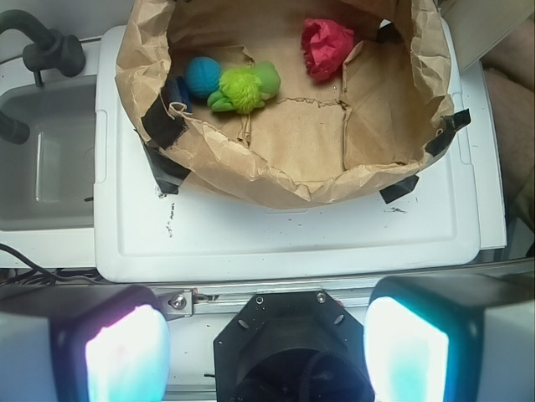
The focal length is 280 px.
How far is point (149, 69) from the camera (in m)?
0.193
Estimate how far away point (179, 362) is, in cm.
28.1
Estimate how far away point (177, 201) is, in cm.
29.6
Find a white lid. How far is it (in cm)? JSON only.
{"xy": [286, 234], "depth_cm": 28.9}
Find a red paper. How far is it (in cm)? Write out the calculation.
Location: (324, 47)
Edge pixels: (328, 19), (328, 79)
Size in the image = 79 − 19 = 60 px
Real size ≈ 5.7 cm
Distance = focal length × real size / size in the image = 280 × 5.7 / 60 = 26.6 cm
